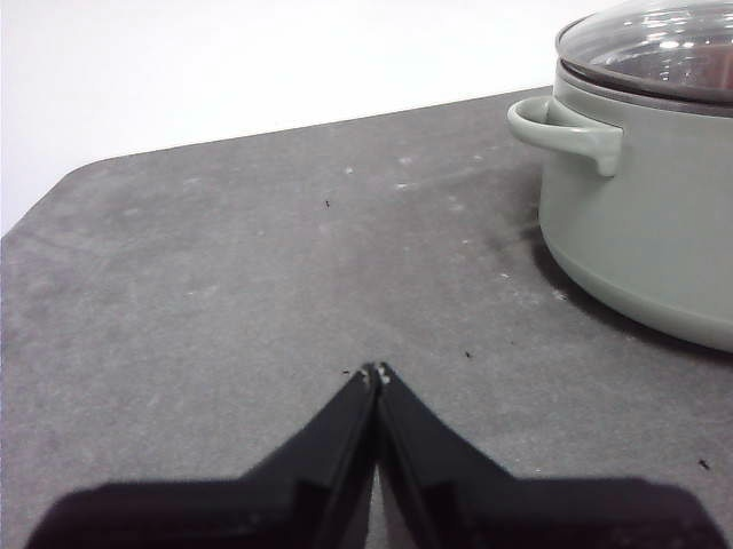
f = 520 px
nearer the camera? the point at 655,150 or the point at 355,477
The point at 355,477.

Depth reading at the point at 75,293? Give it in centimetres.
About 42.9cm.

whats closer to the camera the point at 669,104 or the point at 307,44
The point at 669,104.

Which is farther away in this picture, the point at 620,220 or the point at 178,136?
The point at 178,136.

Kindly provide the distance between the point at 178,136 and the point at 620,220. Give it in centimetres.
About 62.3cm.

